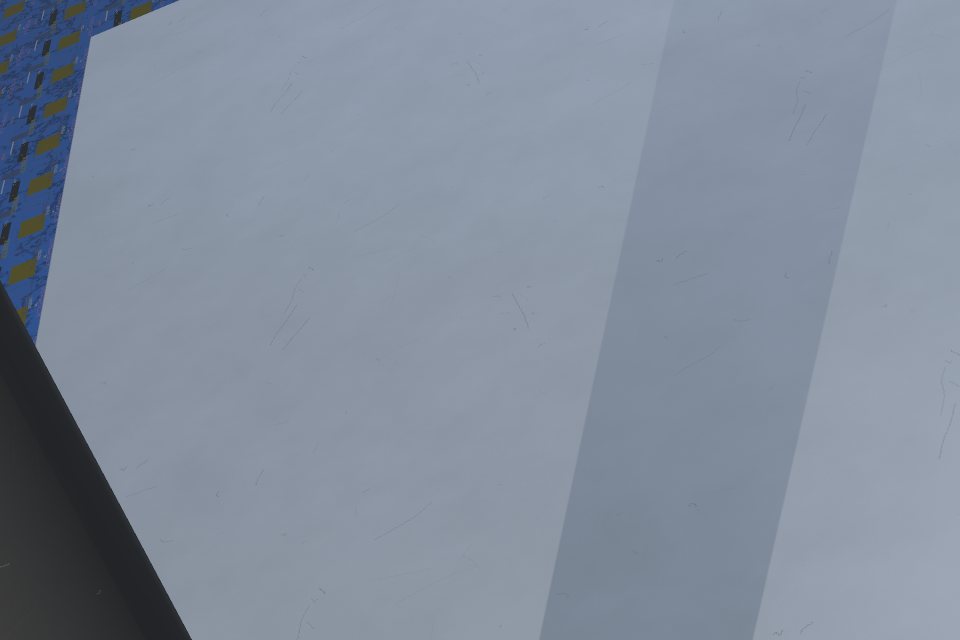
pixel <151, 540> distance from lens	1.1m
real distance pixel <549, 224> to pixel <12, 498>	0.8m
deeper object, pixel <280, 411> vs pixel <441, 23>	Pixel <441, 23>
